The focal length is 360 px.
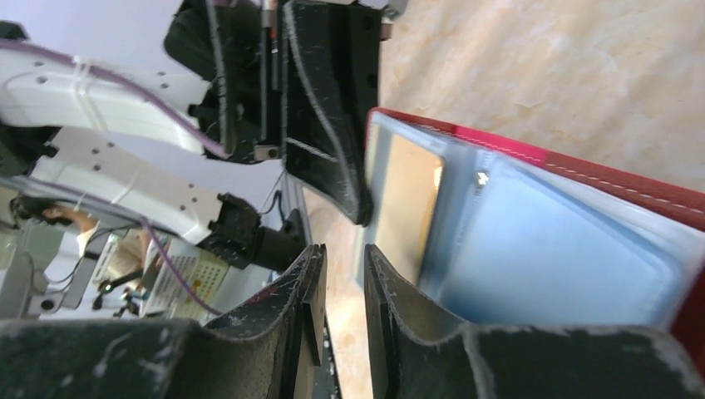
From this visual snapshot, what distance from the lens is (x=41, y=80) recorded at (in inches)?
12.03

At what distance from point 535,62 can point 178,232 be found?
446 millimetres

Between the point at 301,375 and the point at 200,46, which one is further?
the point at 200,46

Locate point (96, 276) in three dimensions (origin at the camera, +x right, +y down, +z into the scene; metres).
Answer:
(-0.578, 0.167, 0.800)

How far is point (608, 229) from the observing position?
0.266 feet

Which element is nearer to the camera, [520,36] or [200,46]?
[200,46]

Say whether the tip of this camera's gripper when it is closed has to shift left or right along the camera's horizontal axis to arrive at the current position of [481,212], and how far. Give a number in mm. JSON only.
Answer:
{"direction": "right", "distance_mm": 45}

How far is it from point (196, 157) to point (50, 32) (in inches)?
12.22

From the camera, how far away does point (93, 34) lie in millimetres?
616

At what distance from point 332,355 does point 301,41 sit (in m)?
0.323

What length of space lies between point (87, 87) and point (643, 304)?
39.1 centimetres

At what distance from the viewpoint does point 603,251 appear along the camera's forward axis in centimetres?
8.2

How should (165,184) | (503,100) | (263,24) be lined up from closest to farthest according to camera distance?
(263,24) → (503,100) → (165,184)

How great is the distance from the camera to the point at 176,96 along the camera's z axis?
31.6cm

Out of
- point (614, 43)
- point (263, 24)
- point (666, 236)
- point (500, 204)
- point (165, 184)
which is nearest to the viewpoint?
point (666, 236)

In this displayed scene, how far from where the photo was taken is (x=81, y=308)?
79.0cm

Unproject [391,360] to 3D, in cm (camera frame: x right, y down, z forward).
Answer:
(0.8, 3.4, 7.7)

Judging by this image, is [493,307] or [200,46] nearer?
[493,307]

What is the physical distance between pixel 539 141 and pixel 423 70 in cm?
22.8

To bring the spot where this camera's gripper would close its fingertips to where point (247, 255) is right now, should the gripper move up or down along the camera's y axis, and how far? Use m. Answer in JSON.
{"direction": "down", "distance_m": 0.057}

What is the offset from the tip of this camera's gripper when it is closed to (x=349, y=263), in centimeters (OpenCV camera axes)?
(0.0, 5.4, 28.4)

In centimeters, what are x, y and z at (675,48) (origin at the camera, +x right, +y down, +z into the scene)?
(18.3, -8.7, 20.2)

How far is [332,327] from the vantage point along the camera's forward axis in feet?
1.352

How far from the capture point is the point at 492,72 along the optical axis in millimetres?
331

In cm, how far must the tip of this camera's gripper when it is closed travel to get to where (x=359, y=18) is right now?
13.6

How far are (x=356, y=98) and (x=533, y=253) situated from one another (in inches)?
5.33

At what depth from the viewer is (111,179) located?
40.4 cm
